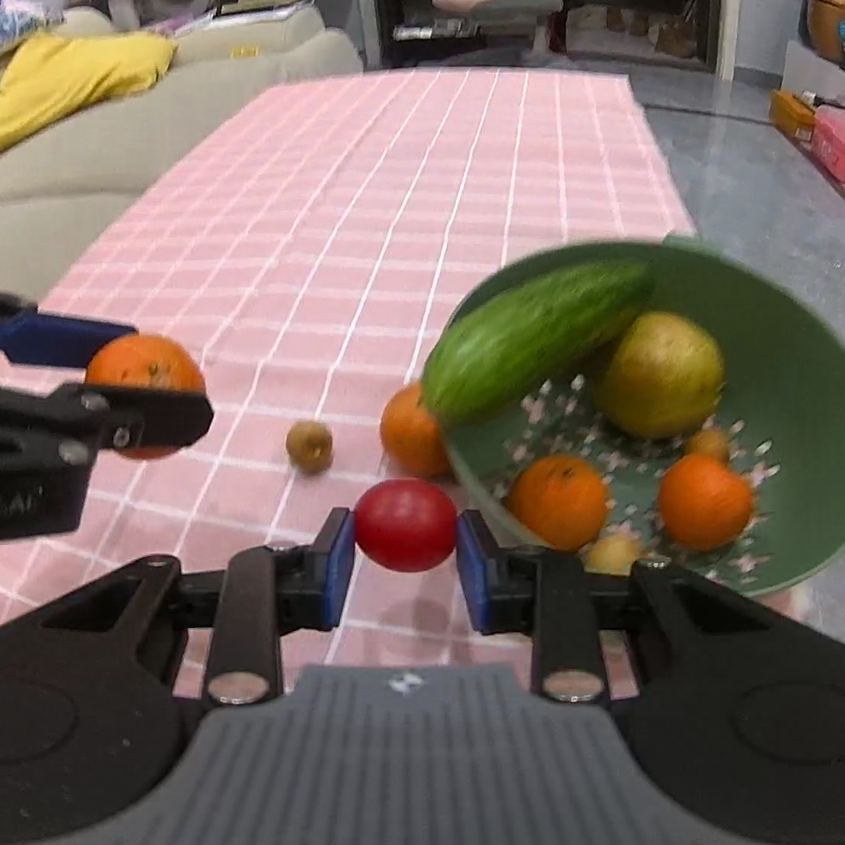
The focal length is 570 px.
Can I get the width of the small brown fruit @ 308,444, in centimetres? Around 2.4 centimetres, I'd say.
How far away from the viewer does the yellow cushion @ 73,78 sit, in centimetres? Its depth is about 95.2 centimetres.
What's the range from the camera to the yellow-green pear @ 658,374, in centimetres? I'd say 24.4 centimetres.
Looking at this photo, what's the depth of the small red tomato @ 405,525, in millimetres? Roughly 136 millimetres.
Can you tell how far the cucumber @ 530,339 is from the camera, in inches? I'd say 7.8 inches.
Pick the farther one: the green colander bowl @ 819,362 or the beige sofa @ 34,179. The more distant is the beige sofa.
